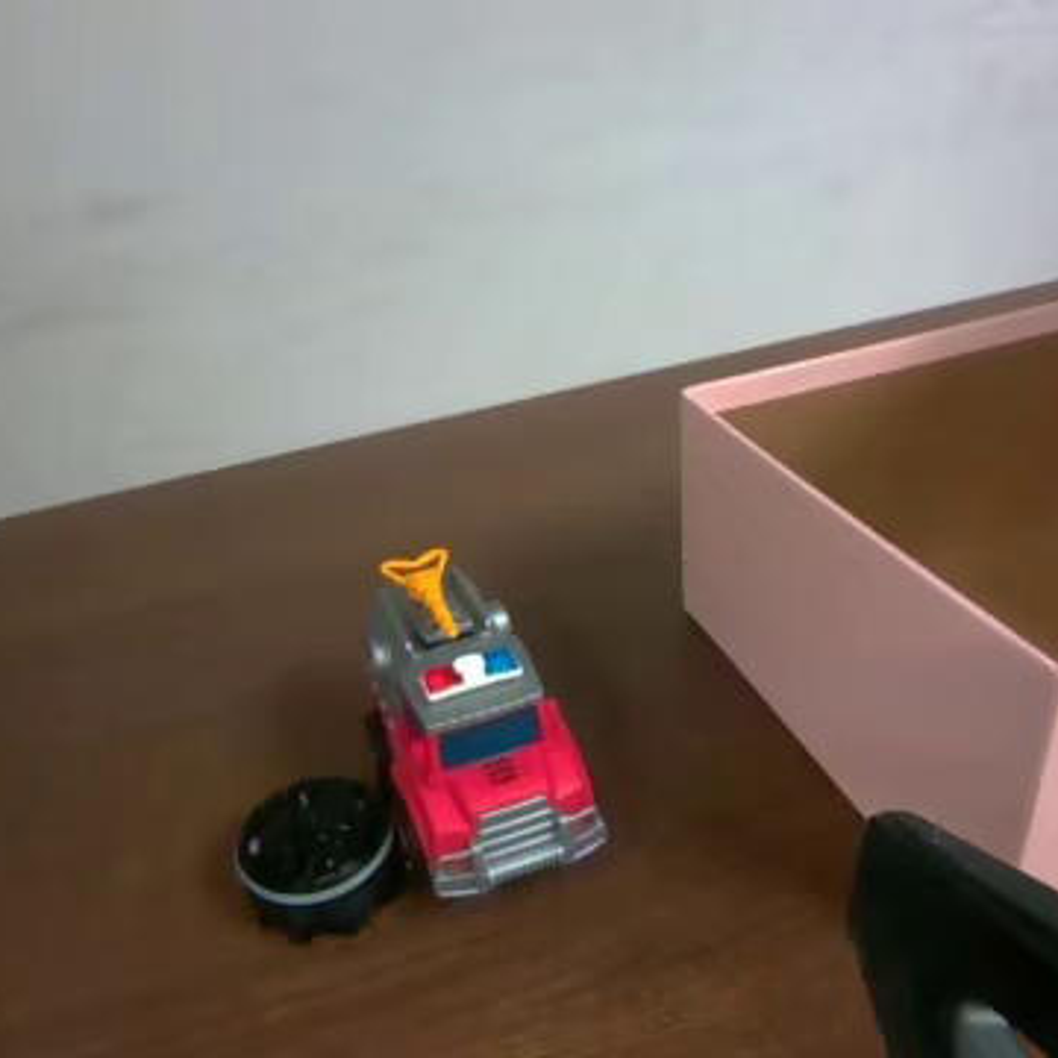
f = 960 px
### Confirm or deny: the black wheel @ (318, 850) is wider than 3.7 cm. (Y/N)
Y

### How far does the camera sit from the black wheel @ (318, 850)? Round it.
0.30 m

